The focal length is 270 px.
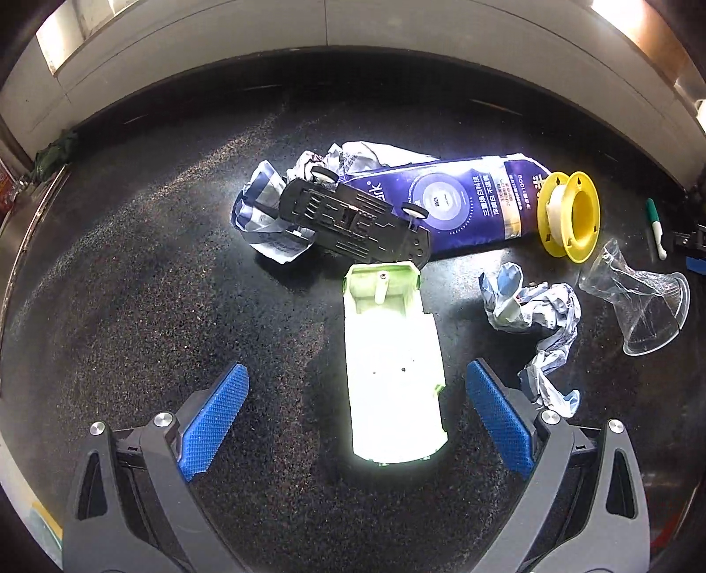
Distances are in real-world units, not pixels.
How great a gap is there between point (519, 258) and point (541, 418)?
0.10 m

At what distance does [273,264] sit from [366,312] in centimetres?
5.6

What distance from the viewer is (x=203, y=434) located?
69 mm

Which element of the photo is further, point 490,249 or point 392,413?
point 490,249

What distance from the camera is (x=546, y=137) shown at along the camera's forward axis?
7.92 inches

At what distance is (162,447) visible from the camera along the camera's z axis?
0.05 m

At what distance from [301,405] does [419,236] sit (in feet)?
0.32

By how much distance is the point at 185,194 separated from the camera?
16.2cm

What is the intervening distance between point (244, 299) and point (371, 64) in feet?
0.81

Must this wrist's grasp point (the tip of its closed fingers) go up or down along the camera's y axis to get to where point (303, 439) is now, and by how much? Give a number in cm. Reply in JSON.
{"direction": "down", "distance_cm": 3.3}

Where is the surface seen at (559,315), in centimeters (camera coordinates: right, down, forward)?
(9.2, 1.3, 9.6)

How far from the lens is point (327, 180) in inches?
4.58

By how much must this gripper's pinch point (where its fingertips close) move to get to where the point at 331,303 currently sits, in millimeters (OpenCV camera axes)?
(-11, -27, 1)

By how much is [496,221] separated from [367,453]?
130 millimetres

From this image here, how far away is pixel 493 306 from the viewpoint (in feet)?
0.37

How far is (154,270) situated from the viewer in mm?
138

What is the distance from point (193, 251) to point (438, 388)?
0.493 feet

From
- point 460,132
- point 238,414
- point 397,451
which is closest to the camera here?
point 397,451

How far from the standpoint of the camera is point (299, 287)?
134mm

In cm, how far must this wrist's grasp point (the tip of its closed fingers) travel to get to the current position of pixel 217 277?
8.6

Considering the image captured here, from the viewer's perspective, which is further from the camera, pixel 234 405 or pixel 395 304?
pixel 395 304

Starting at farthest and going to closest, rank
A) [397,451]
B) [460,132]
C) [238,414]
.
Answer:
[460,132]
[238,414]
[397,451]

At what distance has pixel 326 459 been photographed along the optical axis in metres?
0.10

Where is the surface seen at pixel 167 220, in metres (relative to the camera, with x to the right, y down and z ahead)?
(-0.131, -0.047, 0.153)

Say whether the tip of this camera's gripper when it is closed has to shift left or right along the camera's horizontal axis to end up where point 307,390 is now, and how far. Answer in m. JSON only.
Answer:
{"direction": "left", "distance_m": 0.021}

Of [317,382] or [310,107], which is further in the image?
[310,107]

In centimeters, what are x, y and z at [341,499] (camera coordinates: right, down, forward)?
(-0.6, 9.6, 9.5)
